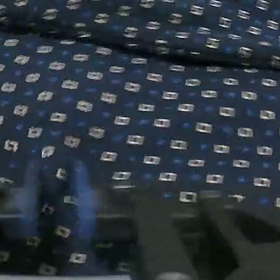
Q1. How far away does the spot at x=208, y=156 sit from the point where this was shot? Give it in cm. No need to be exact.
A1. 15 cm

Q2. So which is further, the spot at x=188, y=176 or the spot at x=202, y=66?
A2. the spot at x=202, y=66

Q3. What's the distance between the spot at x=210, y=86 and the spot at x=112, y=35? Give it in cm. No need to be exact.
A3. 5 cm

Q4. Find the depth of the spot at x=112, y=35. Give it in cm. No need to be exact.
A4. 18 cm

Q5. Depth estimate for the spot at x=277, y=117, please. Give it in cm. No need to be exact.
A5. 16 cm

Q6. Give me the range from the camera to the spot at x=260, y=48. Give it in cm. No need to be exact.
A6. 17 cm

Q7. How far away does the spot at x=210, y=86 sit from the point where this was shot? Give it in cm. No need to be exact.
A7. 17 cm

